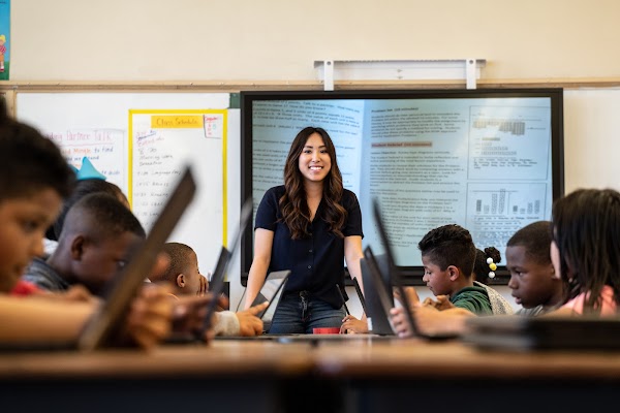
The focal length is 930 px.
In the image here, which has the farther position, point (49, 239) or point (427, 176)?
point (427, 176)

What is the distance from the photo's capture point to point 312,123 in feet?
16.4

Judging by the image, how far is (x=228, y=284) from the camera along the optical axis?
492cm

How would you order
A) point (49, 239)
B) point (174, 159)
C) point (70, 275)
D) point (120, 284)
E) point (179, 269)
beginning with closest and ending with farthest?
point (120, 284) < point (70, 275) < point (49, 239) < point (179, 269) < point (174, 159)

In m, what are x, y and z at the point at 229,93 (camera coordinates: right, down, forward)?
(-0.43, -0.61, 5.06)

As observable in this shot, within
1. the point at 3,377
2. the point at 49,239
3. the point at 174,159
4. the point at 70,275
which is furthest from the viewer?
the point at 174,159

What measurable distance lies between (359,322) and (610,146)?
227 cm

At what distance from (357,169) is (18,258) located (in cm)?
373

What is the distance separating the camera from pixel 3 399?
95cm

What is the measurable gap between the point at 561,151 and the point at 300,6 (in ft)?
5.28

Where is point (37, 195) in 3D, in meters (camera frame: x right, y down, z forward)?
(-0.40, -0.02, 1.38)

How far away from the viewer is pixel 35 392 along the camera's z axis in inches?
37.1

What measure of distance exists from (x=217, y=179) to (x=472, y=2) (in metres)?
1.70

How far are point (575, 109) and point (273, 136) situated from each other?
1.63 metres

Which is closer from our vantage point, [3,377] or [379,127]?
[3,377]

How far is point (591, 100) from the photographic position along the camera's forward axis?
505cm

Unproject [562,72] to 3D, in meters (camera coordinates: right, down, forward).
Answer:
(1.38, -0.73, 5.10)

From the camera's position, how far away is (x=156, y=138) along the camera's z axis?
5.05 meters

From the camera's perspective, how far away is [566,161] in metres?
5.06

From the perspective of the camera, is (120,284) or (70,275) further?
(70,275)

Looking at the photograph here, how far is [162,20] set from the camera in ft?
16.8

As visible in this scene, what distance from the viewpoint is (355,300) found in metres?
4.96

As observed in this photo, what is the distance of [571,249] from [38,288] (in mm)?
1191
